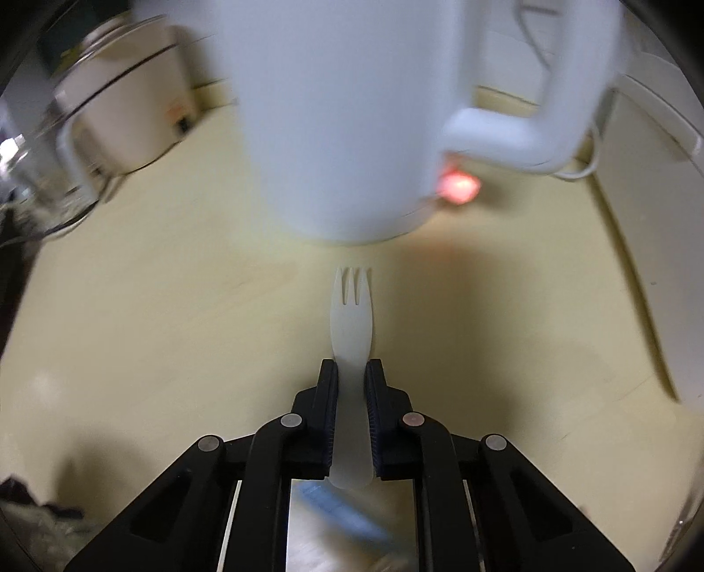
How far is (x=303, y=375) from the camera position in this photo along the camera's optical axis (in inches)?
5.05

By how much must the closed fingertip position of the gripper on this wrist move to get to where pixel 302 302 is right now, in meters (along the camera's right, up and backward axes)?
(-0.026, 0.035, -0.017)

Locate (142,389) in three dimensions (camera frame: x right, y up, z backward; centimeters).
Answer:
(-12.6, -5.4, -12.4)

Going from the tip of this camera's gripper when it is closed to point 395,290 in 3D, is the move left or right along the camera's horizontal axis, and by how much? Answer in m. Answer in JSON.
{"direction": "right", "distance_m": 0.025}

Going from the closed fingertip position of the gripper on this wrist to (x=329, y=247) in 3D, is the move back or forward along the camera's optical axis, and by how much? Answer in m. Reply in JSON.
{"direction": "forward", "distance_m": 0.032}

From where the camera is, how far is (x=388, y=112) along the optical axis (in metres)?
0.085

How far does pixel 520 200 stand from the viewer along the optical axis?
179 millimetres

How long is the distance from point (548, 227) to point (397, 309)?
148mm

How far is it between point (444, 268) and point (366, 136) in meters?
0.089

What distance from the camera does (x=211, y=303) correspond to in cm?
14.8

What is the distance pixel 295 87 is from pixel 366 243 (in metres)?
0.099

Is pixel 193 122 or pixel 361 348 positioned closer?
pixel 361 348

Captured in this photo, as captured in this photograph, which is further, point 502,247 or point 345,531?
point 502,247

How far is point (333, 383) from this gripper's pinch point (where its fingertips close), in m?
0.031

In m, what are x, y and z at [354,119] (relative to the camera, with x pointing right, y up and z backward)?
(0.003, 0.070, -0.088)

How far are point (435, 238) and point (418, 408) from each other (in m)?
0.103

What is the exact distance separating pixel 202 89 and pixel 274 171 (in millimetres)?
317

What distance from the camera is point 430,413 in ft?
0.384

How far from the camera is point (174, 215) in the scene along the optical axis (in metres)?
0.187

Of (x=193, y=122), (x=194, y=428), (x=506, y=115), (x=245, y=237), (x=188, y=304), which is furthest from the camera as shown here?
(x=193, y=122)

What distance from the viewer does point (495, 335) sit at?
132mm

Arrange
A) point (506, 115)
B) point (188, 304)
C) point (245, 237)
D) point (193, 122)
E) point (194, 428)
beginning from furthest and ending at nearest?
1. point (193, 122)
2. point (245, 237)
3. point (188, 304)
4. point (194, 428)
5. point (506, 115)

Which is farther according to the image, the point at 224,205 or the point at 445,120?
the point at 224,205

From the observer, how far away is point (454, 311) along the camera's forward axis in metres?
0.140

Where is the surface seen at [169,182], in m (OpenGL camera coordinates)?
(-0.181, 0.120, -0.211)

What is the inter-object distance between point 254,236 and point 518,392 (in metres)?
0.185

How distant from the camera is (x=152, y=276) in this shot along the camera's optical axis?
0.160 metres
